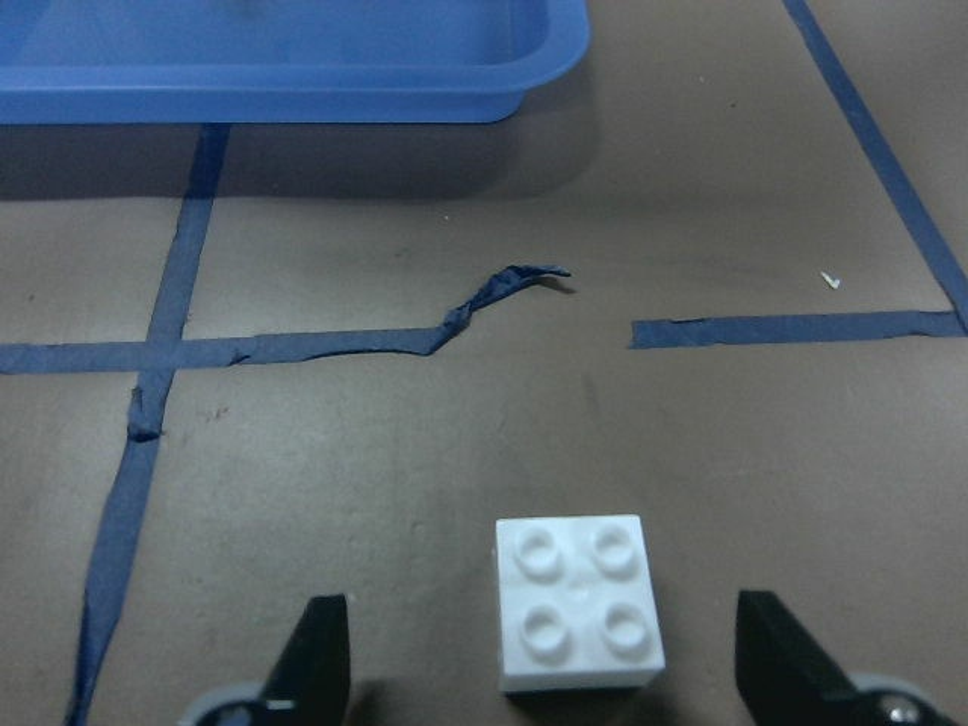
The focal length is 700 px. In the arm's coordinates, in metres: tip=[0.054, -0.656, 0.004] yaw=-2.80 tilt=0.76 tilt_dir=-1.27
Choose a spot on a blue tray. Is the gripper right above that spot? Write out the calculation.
Blue tray: at (465, 71)
Going straight down, the gripper lands at: (538, 616)
Gap right in the picture ≈ -0.019 m
Gap up in the picture ≈ 0.156 m
Picture right, in the arm's axes = (cos(yaw), sin(yaw)) = (cos(-2.80), sin(-2.80)) = (-0.942, -0.335)
Picture up, in the arm's axes = (-sin(yaw), cos(yaw)) = (0.335, -0.942)
Move = gap right × picture right + gap up × picture up = -0.019 × (-0.942, -0.335) + 0.156 × (0.335, -0.942) = (0.070, -0.141) m
New position = tip + move = (0.054, -0.656) + (0.070, -0.141) = (0.124, -0.797) m
Length of the move = √(0.070² + (-0.141)²) = 0.157 m
Lined up (within 0.02 m)? 0.157 ≥ 0.02, so no
